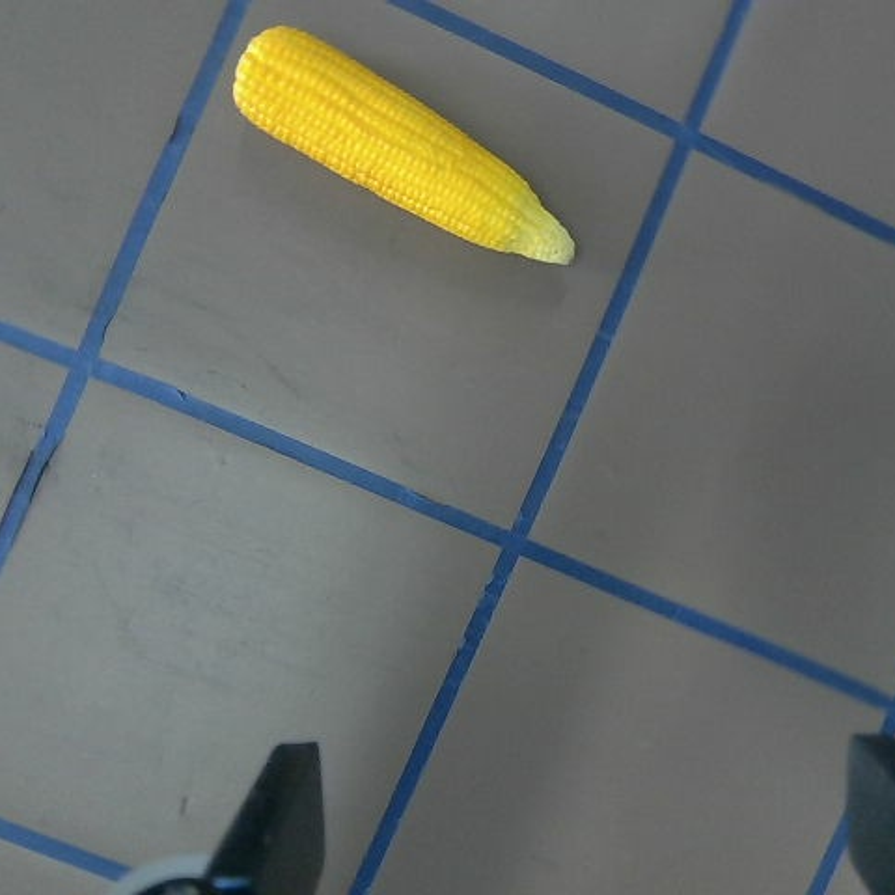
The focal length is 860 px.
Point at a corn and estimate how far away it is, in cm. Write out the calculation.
Position in the image: (308, 94)
Endpoints: (243, 58), (574, 245)
Span in the image = sqrt((574 - 243)^2 + (245 - 58)^2) = 380 px
Physical span ≈ 17.9 cm
Depth = focal length * physical span / span in the image = 860 * 17.9 / 380 = 40.5 cm
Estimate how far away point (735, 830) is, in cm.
48.2
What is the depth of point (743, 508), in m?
0.477
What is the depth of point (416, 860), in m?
0.465
